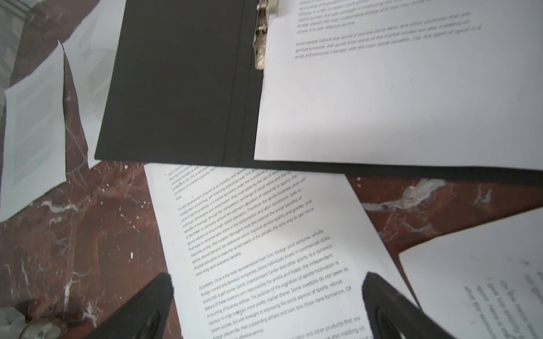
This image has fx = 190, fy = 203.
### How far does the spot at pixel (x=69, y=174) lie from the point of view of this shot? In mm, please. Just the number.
313

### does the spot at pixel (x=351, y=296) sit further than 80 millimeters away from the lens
Yes.

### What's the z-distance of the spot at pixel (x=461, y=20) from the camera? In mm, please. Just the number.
156

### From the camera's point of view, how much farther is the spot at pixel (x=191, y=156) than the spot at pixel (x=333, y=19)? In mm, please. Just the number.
35

